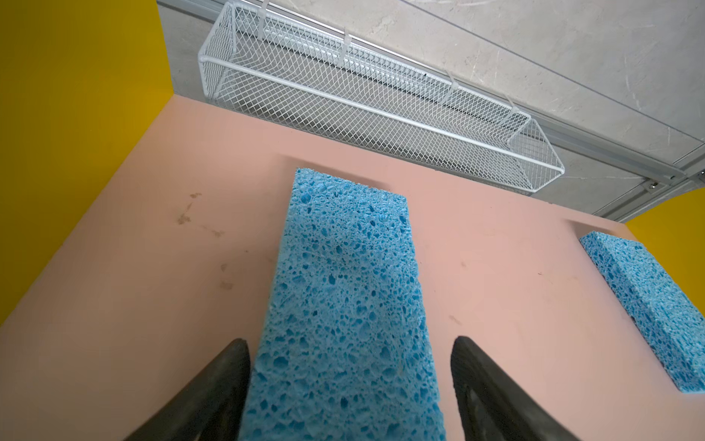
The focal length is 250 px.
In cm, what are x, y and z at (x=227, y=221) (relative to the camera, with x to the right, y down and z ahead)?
(-6.5, 0.0, 13.0)

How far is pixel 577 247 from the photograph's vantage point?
0.790 feet

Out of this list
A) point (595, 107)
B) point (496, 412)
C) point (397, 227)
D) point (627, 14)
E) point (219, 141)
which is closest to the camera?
point (496, 412)

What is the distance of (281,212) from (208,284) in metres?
0.05

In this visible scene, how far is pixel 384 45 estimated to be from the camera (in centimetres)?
31.7

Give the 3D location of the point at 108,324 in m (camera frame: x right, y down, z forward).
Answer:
(-0.089, 0.035, 0.093)

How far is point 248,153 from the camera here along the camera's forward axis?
0.16 metres

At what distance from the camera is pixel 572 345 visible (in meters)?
0.17

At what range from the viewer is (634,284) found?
21.0 cm

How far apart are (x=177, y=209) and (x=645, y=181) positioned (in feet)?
2.64

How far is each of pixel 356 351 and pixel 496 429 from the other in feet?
0.15

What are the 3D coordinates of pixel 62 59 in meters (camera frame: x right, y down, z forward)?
(-0.101, -0.052, 0.085)

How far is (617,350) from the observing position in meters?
0.18

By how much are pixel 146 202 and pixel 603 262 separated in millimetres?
345

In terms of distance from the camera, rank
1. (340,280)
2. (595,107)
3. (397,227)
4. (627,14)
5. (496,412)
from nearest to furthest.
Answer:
(496,412)
(340,280)
(397,227)
(627,14)
(595,107)

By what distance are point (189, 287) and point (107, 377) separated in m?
0.03

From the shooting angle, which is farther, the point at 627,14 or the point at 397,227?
the point at 627,14

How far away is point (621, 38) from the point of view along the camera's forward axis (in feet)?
1.09

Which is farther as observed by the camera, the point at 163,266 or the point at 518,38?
the point at 518,38

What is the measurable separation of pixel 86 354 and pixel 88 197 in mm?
63

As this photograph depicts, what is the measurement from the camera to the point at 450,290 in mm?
157

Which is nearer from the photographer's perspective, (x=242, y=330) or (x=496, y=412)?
(x=496, y=412)

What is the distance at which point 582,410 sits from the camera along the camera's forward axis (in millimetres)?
144
